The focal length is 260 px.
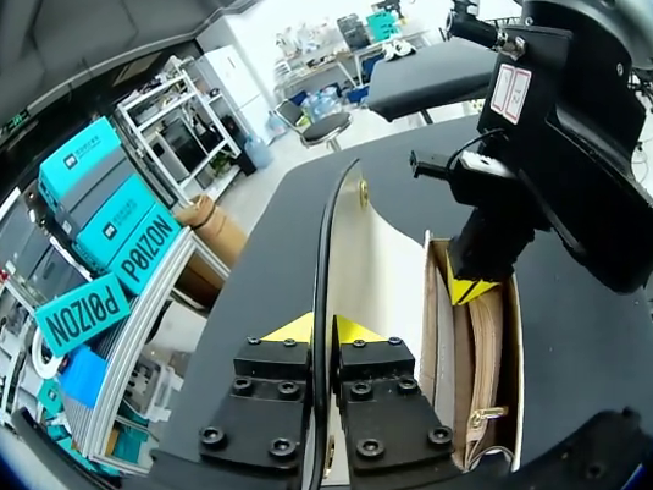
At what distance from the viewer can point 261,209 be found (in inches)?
100.19

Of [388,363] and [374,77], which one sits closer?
[388,363]

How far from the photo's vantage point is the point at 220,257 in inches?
41.17

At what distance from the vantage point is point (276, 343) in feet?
0.290

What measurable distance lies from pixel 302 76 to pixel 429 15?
2583 millimetres

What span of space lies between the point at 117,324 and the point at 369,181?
0.885 m

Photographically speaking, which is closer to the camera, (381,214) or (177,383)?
(381,214)

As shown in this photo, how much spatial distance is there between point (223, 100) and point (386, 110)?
3461 millimetres

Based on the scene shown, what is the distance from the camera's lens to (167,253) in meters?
0.835

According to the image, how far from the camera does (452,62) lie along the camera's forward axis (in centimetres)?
89.7

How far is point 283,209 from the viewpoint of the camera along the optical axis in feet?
1.974

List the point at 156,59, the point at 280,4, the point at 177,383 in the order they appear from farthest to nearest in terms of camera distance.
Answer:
the point at 280,4 > the point at 156,59 > the point at 177,383

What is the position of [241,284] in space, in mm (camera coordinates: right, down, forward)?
(-165, 78, 480)

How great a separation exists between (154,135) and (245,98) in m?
1.954

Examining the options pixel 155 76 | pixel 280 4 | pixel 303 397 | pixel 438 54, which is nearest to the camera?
pixel 303 397

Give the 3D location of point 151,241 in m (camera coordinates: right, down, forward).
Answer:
(-0.646, -0.001, 0.801)

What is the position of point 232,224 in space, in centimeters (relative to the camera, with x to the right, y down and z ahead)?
(-41.3, -8.7, 108.1)

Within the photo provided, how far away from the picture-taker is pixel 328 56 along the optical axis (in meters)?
3.752

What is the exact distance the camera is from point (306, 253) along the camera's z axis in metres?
0.452

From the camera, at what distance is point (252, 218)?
251.8 cm

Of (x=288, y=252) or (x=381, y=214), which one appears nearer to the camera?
(x=381, y=214)

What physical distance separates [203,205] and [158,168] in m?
1.921

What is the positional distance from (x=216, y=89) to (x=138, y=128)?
1701mm
